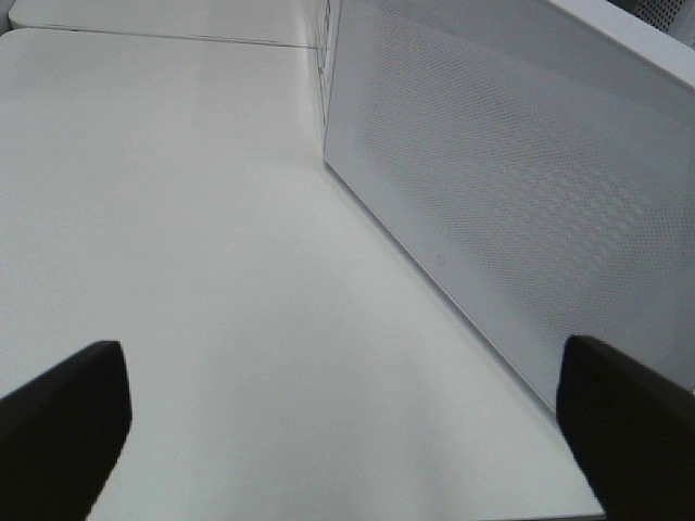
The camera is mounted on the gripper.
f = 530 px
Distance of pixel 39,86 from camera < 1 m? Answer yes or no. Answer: yes
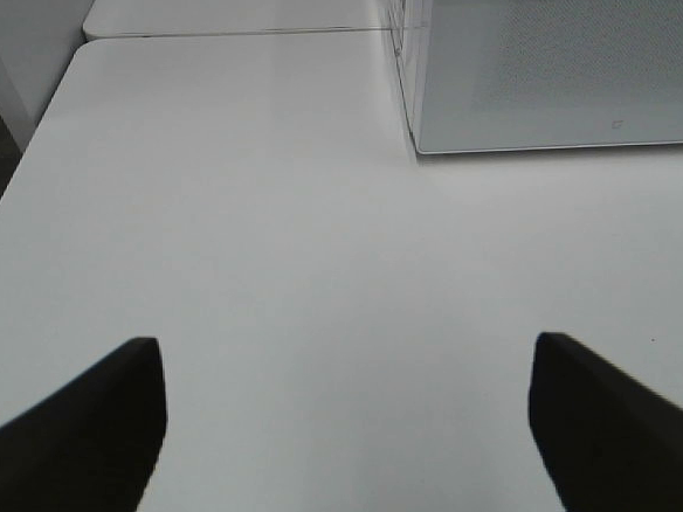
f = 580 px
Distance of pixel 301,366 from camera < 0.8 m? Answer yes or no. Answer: yes
